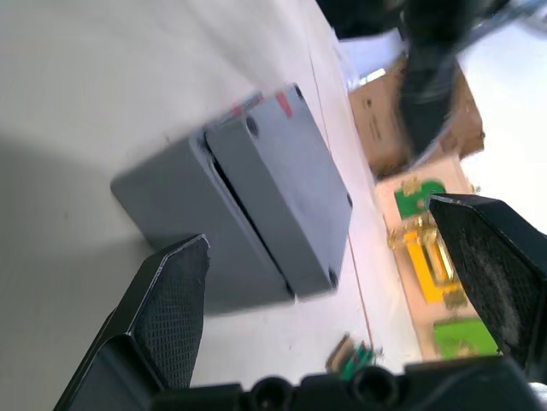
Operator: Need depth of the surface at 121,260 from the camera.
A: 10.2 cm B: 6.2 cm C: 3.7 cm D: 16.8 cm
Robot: A
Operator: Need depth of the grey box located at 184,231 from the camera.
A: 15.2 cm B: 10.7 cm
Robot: B
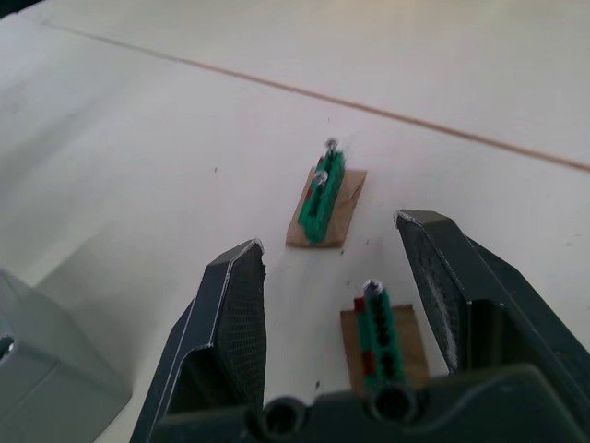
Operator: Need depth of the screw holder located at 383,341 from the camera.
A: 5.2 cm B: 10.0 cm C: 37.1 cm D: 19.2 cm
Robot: B
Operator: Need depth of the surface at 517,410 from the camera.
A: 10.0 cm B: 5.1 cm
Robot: B
